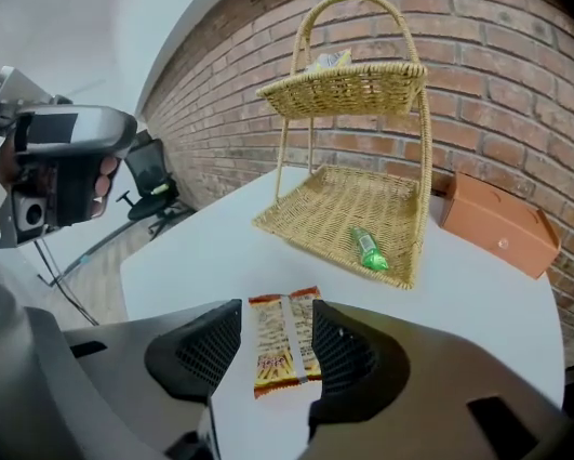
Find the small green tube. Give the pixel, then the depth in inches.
(370, 250), 7 inches
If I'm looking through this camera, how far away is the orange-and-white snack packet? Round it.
~5 inches
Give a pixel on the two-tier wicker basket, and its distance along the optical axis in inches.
(351, 201), 12 inches
